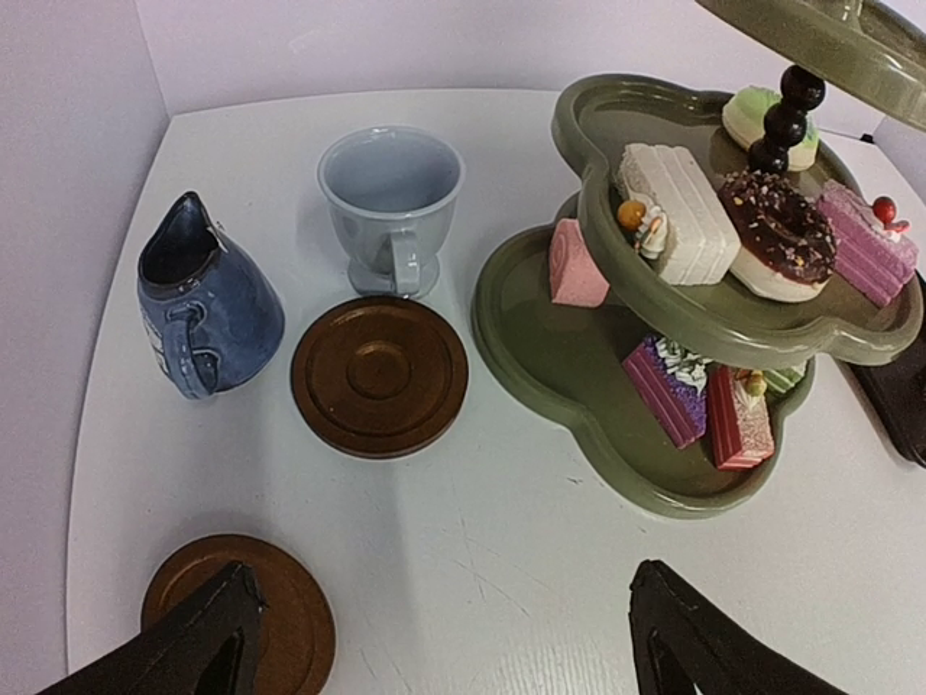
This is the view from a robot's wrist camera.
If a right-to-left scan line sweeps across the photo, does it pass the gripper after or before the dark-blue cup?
Before
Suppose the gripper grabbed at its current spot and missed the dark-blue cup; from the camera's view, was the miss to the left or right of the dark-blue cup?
Right
